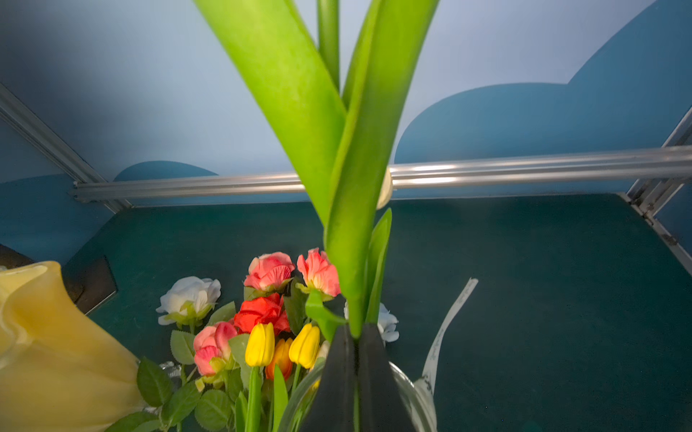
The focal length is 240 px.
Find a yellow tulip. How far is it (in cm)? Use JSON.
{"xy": [260, 342], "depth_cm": 30.0}
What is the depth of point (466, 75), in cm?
34.2
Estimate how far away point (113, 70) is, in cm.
42.5
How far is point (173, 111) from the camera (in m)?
0.466
